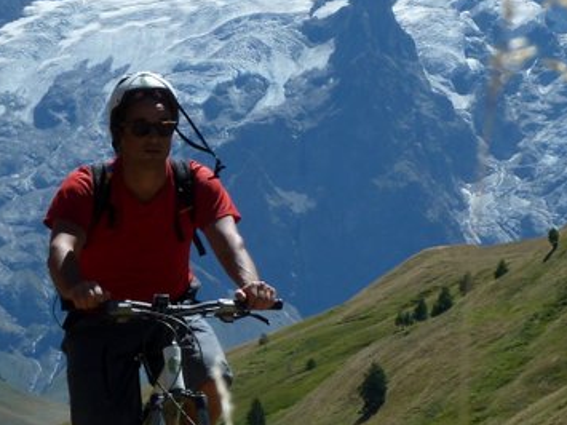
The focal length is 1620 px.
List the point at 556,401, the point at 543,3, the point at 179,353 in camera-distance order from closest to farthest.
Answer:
the point at 543,3
the point at 179,353
the point at 556,401

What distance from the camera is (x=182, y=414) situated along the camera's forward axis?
864cm

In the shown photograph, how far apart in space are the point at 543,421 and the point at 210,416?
59.9 metres

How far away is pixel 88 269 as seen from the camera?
9.54 metres

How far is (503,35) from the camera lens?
3121 mm

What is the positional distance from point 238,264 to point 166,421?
42.7 inches

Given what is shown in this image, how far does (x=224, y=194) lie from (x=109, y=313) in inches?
47.4

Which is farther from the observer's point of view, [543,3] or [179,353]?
[179,353]

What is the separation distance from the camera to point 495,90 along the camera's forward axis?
3.06 m

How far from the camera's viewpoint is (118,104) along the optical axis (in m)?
9.32

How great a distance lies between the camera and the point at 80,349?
933cm

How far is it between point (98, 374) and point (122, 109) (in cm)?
151

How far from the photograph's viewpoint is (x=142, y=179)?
30.7ft

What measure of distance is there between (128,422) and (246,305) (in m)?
0.97

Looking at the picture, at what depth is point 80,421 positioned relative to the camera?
9396mm

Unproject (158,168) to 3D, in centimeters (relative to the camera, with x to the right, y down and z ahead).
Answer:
(-71, -25, 934)

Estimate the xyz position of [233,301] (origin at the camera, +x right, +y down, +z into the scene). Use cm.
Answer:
(-27, 49, 900)

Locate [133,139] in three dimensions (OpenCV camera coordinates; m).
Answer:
(-0.85, -0.41, 9.25)

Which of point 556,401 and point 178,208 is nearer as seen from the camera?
point 178,208

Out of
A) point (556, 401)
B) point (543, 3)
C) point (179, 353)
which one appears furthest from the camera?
point (556, 401)

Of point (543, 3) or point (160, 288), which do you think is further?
point (160, 288)

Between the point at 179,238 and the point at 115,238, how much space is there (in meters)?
0.39

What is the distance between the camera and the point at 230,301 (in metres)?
8.91
